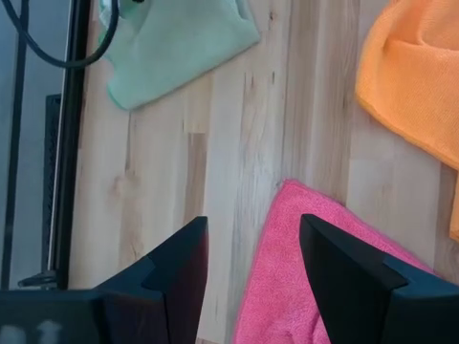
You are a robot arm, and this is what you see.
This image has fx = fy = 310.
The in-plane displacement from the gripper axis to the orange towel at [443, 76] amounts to 204 mm right and 44 mm up.
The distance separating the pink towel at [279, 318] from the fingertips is 294 mm.
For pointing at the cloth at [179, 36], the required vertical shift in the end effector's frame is up.
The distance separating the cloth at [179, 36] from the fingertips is 393 mm.
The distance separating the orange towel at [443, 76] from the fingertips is 303 mm.
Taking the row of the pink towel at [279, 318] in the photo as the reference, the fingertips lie above it.
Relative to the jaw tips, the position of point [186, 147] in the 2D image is higher.
